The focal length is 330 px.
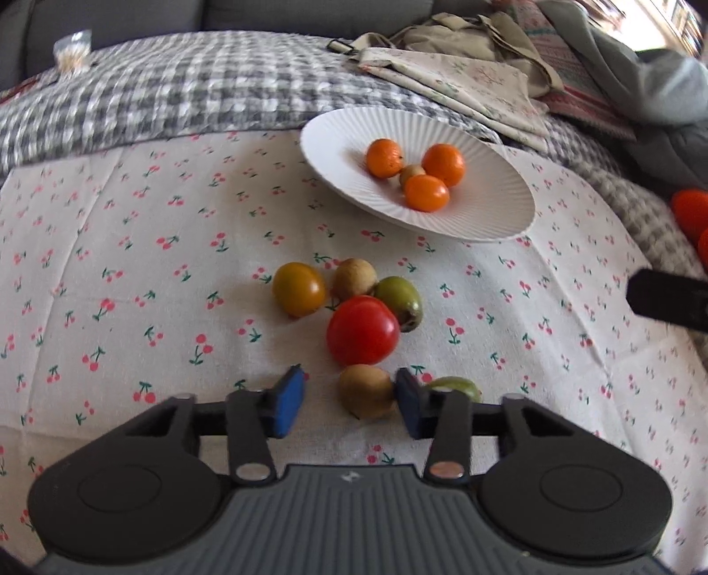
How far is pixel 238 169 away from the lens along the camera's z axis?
272mm

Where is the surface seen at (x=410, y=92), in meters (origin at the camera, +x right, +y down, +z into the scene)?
(0.081, -0.272, 0.369)

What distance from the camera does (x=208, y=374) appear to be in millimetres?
162

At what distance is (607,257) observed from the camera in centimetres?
29.6

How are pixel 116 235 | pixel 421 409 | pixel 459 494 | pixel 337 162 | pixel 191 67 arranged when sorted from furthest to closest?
pixel 191 67 > pixel 337 162 > pixel 116 235 > pixel 421 409 > pixel 459 494

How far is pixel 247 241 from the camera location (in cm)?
22.0

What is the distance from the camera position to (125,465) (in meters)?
0.053

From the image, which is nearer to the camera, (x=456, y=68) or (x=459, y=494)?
(x=459, y=494)

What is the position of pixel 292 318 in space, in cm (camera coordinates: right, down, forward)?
(-3.3, 1.2, 19.1)

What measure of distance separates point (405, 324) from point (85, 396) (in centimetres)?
19.3

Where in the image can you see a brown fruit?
[367,392]

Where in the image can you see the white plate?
(336, 146)

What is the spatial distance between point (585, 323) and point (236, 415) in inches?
10.97

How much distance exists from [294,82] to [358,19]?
0.496 metres

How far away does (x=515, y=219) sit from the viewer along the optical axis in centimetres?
24.3

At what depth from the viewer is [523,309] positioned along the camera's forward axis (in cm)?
22.7

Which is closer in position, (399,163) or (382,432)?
(382,432)

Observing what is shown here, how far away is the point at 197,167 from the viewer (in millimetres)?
266

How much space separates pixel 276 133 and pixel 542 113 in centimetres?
47.6
